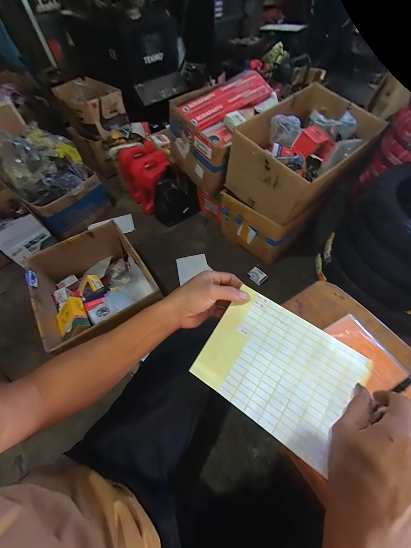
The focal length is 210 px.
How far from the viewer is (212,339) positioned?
0.335 meters

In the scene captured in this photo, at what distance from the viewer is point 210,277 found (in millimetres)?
349

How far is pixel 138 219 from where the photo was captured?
1.196 m

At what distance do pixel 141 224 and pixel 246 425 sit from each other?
102.9 cm

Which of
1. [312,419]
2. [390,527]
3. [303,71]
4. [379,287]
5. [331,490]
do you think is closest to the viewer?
[390,527]

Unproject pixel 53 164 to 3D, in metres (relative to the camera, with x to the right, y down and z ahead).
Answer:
(-0.649, -0.466, 0.914)

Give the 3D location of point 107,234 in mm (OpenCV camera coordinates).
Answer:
(-397, -163, 873)

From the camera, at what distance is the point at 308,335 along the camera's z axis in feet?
1.048

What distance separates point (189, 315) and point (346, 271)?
0.702 meters

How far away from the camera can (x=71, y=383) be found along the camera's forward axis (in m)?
0.305

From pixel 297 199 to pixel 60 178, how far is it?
983mm

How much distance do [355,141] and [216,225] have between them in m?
0.633

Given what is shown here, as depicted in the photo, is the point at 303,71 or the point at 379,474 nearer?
the point at 379,474

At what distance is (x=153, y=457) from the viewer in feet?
1.355

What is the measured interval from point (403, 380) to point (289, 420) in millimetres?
175

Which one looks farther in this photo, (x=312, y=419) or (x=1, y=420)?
(x=312, y=419)

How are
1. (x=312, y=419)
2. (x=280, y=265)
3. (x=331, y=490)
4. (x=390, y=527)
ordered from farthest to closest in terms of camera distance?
(x=280, y=265) > (x=312, y=419) > (x=331, y=490) > (x=390, y=527)

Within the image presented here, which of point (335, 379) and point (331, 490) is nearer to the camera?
point (331, 490)

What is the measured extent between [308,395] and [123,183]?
1.354 m

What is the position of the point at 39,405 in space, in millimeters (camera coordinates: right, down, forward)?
(-223, 176, 287)

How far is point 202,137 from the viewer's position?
31.62 inches

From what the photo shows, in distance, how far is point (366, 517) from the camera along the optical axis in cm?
17.6

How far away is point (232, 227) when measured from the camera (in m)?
1.010
